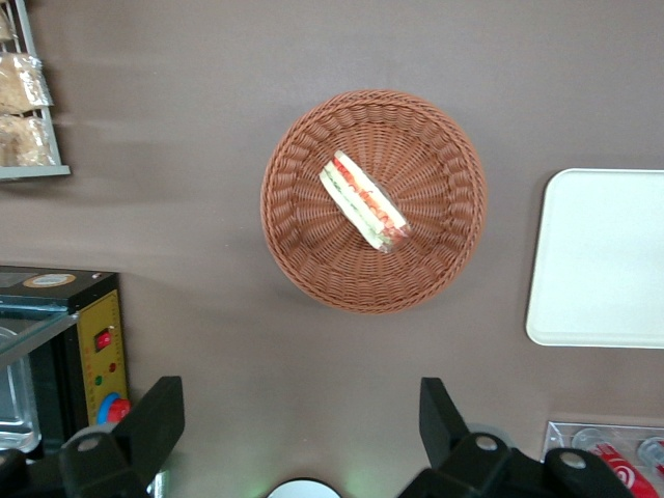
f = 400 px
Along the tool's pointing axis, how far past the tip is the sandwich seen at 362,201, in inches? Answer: The approach depth from the fingertips to the sandwich seen at 362,201 is about 13 in.
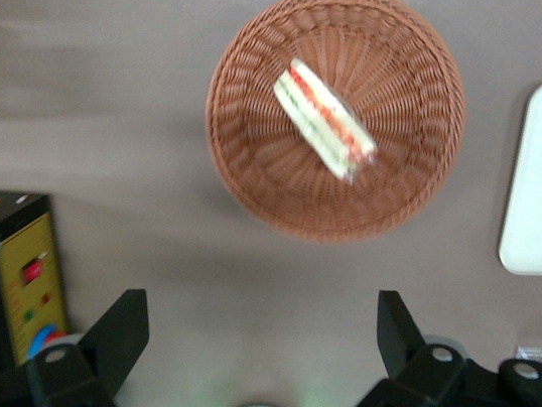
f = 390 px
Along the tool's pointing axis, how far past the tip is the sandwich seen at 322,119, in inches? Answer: The approach depth from the fingertips to the sandwich seen at 322,119 is about 10 in.
